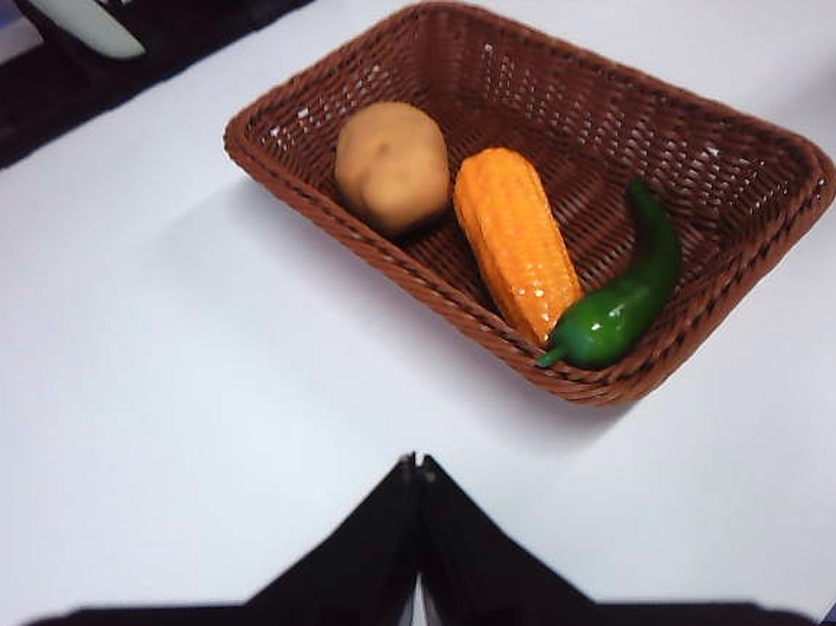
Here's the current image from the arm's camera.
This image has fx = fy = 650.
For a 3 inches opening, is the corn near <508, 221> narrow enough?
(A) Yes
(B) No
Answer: A
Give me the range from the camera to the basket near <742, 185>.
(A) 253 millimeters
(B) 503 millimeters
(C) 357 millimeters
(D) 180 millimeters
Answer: C
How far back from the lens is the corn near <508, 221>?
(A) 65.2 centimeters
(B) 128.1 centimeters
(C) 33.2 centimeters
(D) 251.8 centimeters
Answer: C
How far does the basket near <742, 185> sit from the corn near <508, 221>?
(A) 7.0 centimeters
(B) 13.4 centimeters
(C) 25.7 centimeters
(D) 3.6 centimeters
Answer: B
